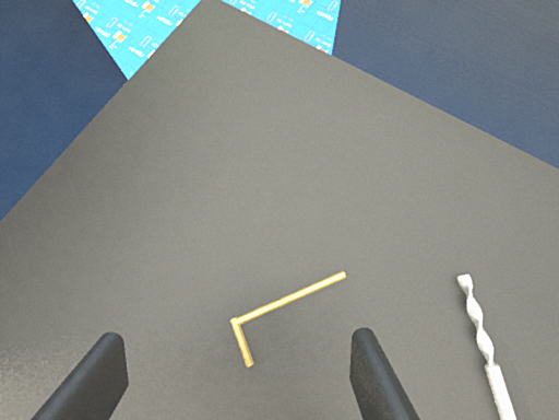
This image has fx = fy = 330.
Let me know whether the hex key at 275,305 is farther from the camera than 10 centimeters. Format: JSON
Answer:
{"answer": true}
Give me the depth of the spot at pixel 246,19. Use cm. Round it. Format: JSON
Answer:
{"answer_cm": 28}
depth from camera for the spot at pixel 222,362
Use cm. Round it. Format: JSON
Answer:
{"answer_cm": 20}
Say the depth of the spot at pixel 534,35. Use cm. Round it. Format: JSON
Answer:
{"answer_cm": 47}
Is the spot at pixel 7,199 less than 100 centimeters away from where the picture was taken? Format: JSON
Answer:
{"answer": true}
